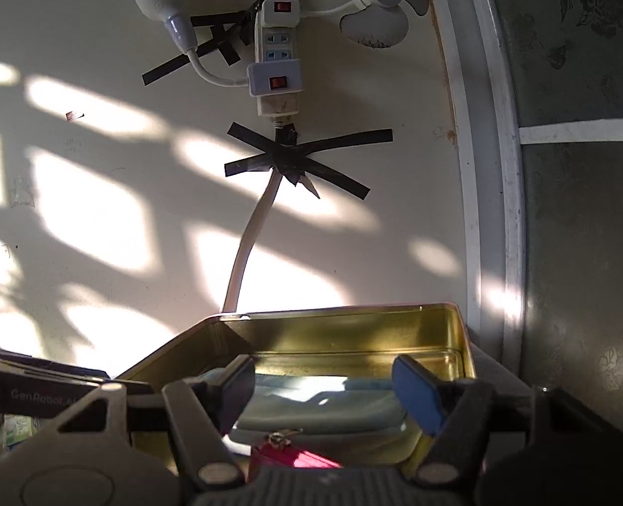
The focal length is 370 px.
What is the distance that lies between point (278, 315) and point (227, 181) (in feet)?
0.641

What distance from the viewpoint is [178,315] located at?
0.518m

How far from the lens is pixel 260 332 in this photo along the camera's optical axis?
449 millimetres

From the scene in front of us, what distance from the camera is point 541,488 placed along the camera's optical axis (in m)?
0.043

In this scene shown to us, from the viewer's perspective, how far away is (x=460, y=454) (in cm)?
5.8

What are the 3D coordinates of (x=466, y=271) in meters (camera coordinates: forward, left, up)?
(0.552, -0.244, -0.027)

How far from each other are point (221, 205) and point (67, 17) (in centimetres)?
42.9

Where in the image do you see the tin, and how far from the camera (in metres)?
(344, 333), 0.415 metres

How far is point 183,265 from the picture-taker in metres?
0.506

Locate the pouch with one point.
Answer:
[319,403]

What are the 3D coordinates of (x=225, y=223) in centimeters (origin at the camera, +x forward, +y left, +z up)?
(50.2, 11.8, 4.1)

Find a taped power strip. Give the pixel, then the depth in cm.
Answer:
(277,64), 40.6 cm

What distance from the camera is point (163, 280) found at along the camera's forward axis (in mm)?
507

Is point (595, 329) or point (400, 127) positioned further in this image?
point (400, 127)

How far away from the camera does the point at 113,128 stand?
0.458 meters

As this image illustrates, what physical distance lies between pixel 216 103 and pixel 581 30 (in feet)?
1.521

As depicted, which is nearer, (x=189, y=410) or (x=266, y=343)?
(x=189, y=410)

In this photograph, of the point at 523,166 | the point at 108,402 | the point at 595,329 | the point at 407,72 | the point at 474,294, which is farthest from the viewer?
the point at 474,294

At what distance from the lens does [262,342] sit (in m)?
0.452

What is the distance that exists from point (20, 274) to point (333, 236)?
20.51 inches
